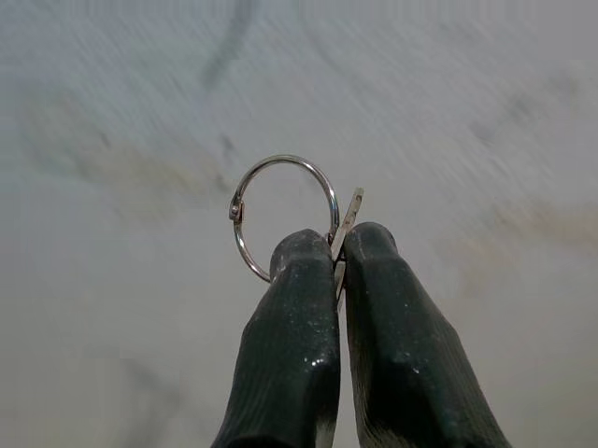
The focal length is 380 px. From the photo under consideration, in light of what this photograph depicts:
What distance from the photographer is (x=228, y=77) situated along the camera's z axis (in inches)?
7.44

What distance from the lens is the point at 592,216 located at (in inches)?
8.58

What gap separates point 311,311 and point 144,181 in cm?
19.1

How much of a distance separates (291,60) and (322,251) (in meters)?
0.13

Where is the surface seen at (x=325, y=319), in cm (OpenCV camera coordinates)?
(0.4, 1.7, 6.4)

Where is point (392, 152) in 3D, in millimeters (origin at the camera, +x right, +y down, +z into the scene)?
(53, -39, 213)

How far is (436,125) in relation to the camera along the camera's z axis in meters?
0.20

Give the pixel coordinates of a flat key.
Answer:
(346, 225)

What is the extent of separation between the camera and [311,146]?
0.679ft

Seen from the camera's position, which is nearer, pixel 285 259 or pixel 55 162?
pixel 285 259

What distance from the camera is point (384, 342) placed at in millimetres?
61

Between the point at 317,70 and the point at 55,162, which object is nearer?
the point at 317,70

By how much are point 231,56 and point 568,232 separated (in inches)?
8.64

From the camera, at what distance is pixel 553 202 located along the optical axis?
0.22 m

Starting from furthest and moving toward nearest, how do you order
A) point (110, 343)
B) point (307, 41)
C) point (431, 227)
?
point (110, 343) → point (431, 227) → point (307, 41)

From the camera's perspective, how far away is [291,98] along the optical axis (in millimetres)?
194

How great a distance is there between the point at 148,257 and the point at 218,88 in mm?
128

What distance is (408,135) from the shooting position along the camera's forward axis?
0.21m
